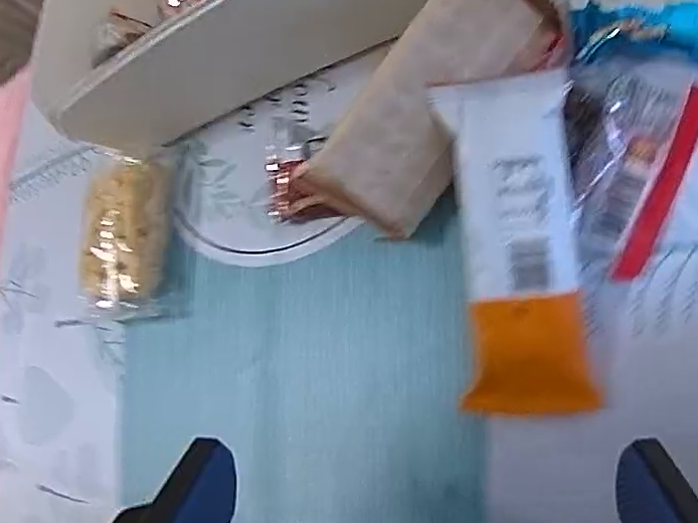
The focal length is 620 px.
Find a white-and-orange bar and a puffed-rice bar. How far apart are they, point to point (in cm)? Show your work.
White-and-orange bar: pixel (525, 254), depth ≈ 21.8 cm
Puffed-rice bar: pixel (125, 231), depth ≈ 31.8 cm
Offset in the image plane ≈ 20.6 cm
Depth offset = 31.8 - 21.8 = 10.0 cm
Total distance = √(offset in the image plane² + depth offset²) = √(20.6² + 10.0²) = 22.9 cm
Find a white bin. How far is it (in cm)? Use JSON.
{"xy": [324, 13], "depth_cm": 25.8}
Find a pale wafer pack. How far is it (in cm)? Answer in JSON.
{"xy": [414, 92], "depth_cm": 23.4}
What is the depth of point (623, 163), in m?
0.238
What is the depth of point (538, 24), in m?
0.242
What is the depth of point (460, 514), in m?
0.241
